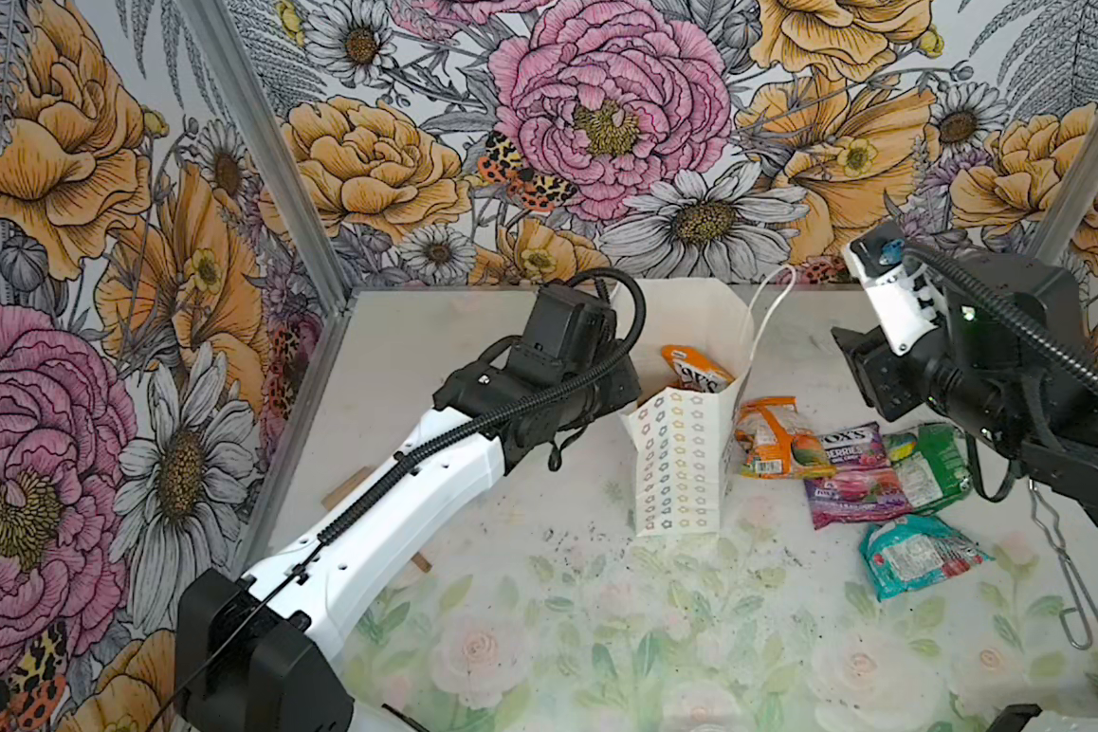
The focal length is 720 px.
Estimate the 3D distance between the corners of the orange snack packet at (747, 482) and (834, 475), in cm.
12.1
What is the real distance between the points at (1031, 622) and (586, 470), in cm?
59.9
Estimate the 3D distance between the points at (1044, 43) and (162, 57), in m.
1.09
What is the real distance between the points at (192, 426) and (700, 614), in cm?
66.6
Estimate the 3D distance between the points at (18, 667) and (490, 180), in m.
0.78
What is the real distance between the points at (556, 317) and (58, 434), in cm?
50.7
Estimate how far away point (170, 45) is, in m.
0.85
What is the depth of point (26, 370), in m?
0.65
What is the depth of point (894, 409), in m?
0.56
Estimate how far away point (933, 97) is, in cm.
100.7
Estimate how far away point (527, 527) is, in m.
0.95
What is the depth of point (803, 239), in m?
1.19
